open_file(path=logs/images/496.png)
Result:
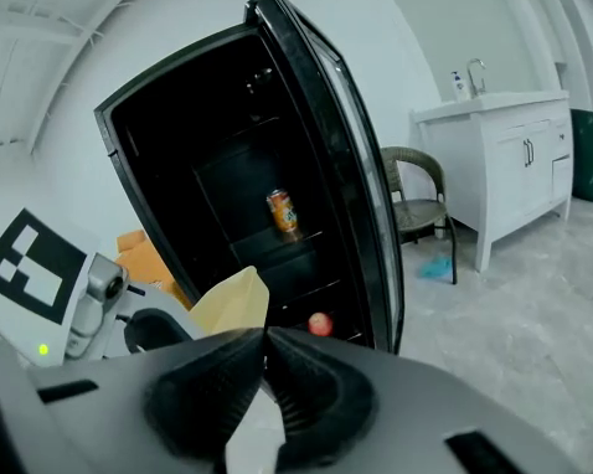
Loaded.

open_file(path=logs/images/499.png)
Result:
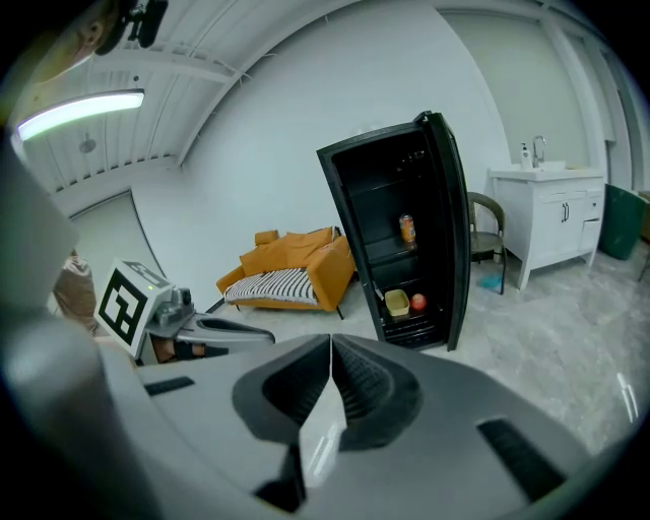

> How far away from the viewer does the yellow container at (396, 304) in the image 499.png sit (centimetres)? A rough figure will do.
79 cm
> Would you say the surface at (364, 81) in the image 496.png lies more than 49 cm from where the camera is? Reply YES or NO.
YES
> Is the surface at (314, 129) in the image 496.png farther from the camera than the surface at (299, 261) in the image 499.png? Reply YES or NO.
NO
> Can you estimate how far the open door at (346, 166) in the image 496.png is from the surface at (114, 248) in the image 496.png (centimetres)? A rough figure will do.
225 cm
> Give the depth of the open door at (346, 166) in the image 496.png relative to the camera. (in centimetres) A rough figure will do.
29 cm
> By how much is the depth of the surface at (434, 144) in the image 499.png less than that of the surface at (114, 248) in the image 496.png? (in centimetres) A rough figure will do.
104 cm
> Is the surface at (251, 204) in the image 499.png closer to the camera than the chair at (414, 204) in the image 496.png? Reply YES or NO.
NO
